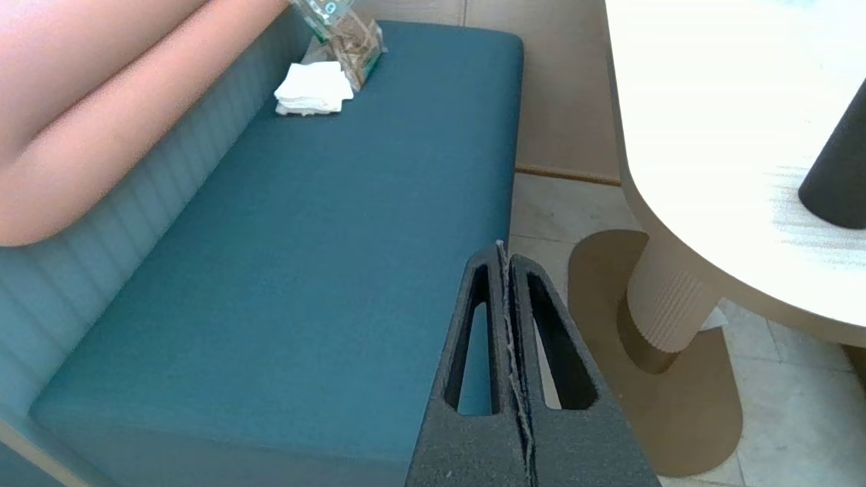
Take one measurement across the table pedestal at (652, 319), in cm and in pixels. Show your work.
True span ≈ 68.1 cm
Endpoints: (606, 231), (725, 458)
Span in the image = √((725 − 606)² + (458 − 231)²) = 256 px
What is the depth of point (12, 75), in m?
0.46
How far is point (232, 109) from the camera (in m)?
0.89
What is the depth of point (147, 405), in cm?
56.1
